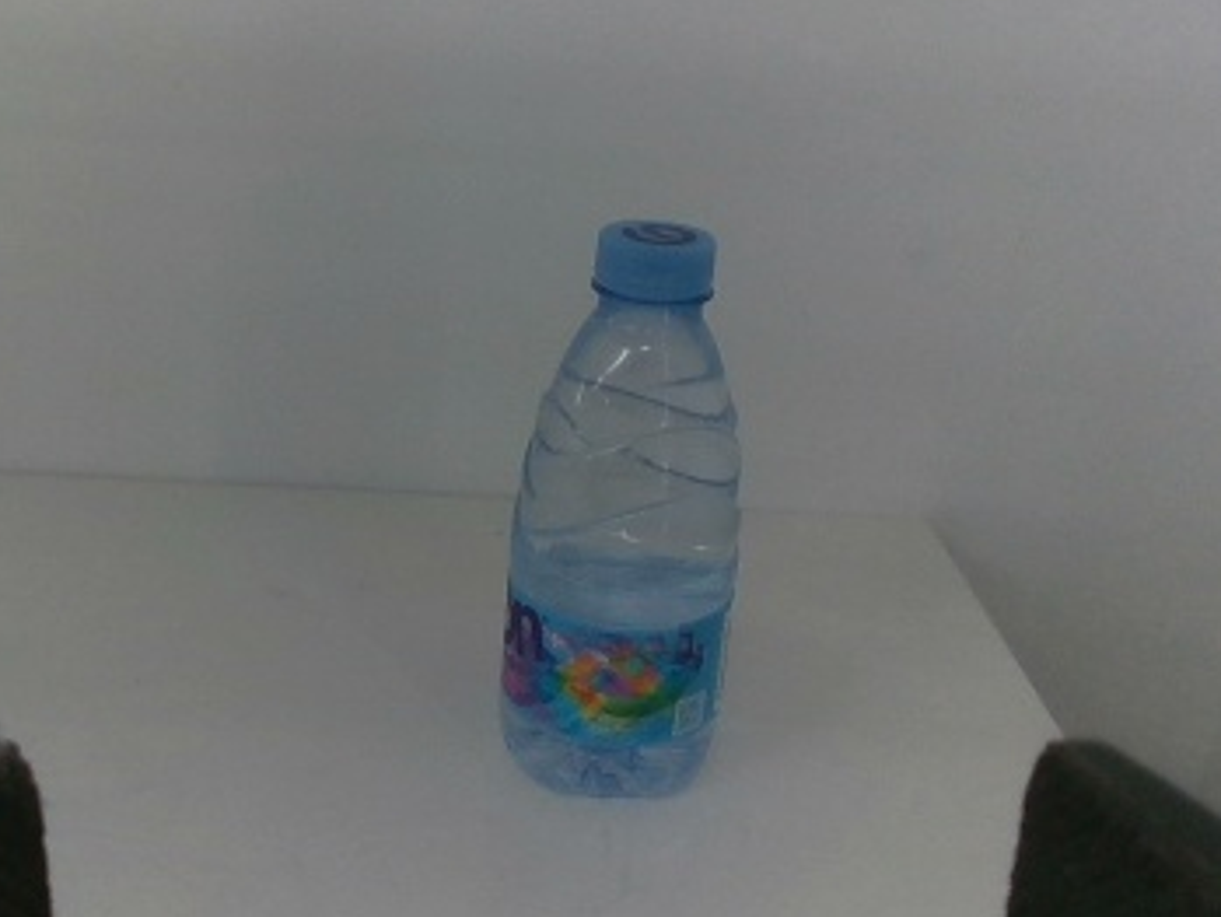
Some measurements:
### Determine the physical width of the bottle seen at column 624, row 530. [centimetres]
6.3

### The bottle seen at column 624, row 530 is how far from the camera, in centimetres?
43.7

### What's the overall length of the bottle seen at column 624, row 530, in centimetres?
16.7

